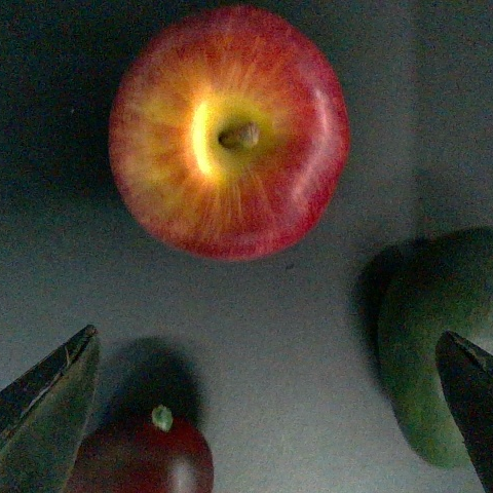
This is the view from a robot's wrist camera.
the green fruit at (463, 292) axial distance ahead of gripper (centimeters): 4.3
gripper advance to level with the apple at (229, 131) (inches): 1.6
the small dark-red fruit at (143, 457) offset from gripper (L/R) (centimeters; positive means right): -4.1
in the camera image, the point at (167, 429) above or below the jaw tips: below
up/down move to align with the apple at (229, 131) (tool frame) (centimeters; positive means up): 4.1
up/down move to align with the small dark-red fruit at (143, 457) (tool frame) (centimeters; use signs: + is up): -7.1
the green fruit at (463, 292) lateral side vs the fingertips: right
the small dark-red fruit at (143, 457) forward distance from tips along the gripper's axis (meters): 0.016
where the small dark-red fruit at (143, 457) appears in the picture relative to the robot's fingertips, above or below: below
